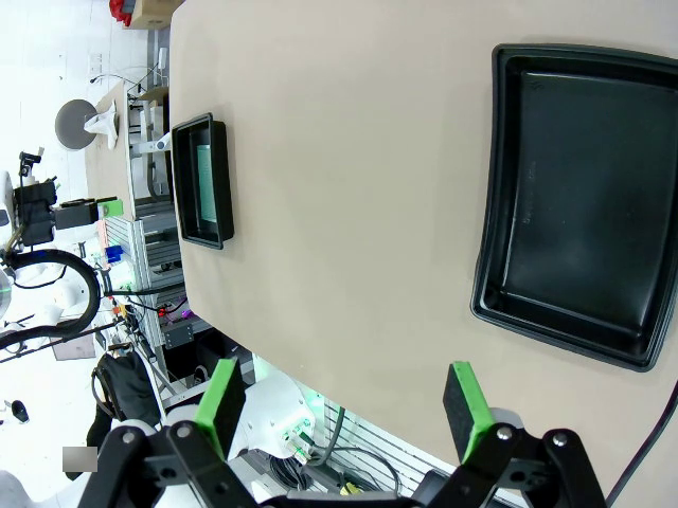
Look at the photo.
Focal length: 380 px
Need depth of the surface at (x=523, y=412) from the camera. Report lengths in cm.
About 27.7 centimetres
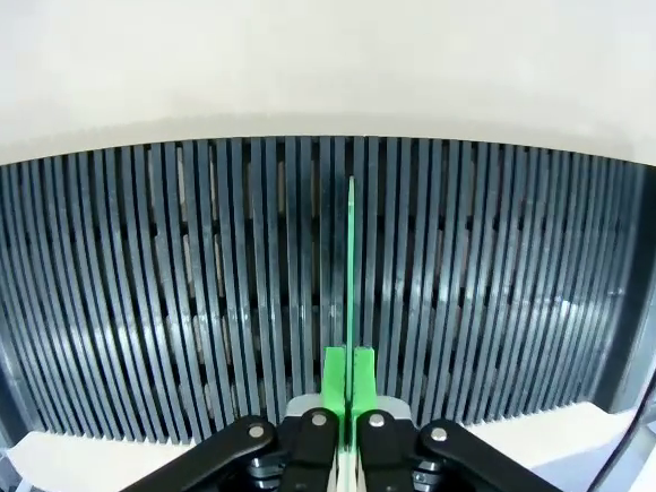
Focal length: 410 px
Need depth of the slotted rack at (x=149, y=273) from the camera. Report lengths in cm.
About 19.2 centimetres
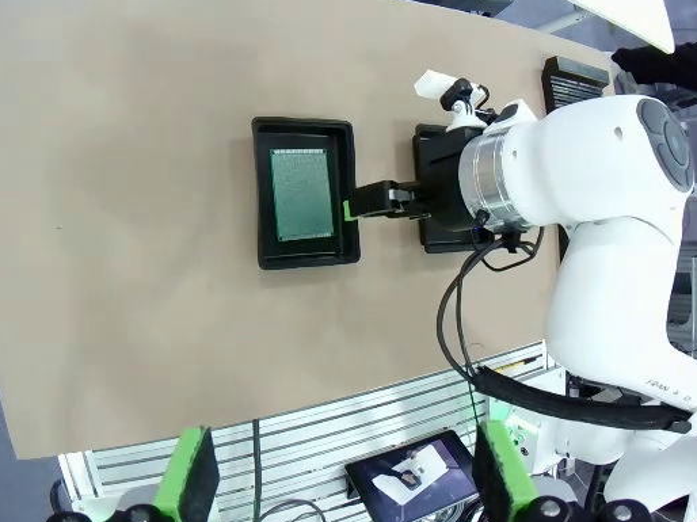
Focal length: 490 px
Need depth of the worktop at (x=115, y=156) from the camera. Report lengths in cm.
About 53.3 centimetres
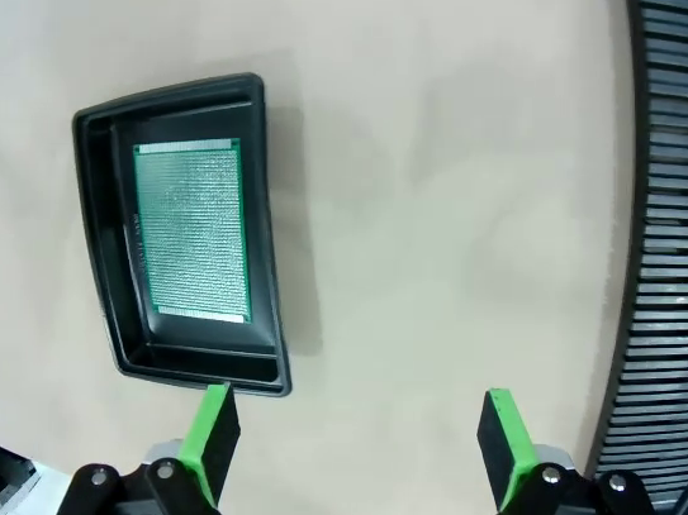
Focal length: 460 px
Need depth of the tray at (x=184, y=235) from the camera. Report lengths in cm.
About 28.6 centimetres
